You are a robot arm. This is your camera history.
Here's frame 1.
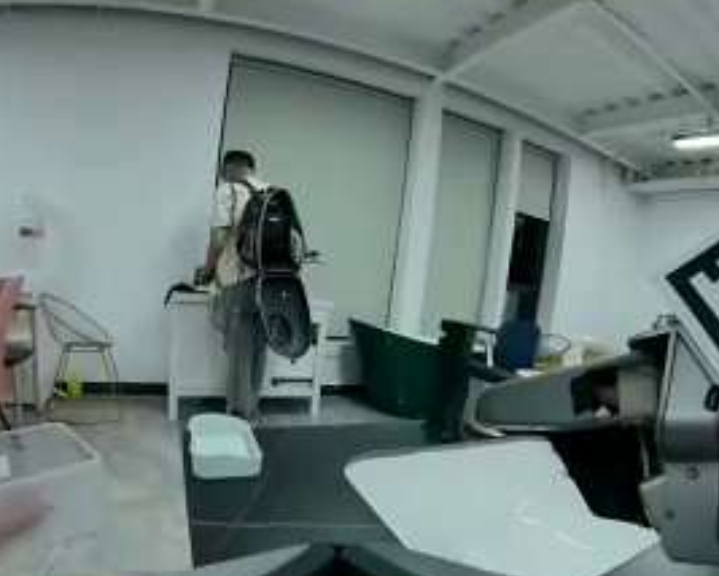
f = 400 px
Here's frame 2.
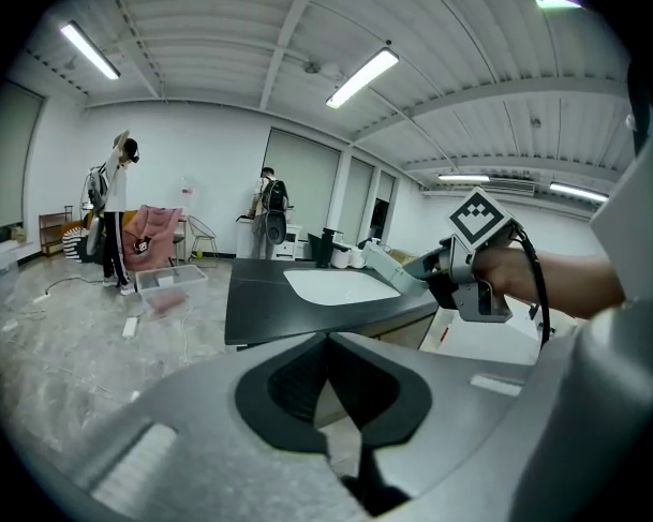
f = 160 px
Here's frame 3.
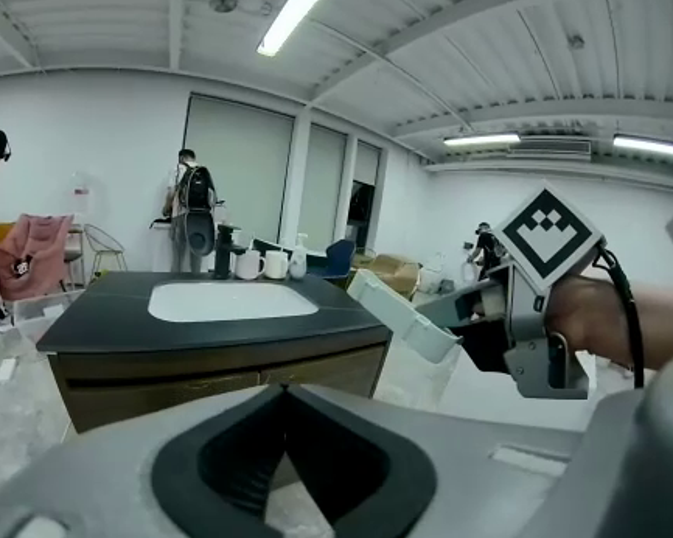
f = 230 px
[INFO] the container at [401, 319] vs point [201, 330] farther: point [201, 330]
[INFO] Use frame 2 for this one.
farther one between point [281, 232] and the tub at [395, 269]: point [281, 232]
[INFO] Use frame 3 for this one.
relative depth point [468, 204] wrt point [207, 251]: 2.62m
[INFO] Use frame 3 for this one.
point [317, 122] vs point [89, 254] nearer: point [89, 254]
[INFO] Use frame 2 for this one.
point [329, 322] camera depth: 0.35m
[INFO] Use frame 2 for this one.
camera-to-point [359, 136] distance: 2.75m
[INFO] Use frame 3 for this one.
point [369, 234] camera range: 4.70m
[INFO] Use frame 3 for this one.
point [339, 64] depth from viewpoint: 2.37m
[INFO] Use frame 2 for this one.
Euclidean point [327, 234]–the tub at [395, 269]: 0.53m
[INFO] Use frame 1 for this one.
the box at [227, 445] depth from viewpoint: 0.42m
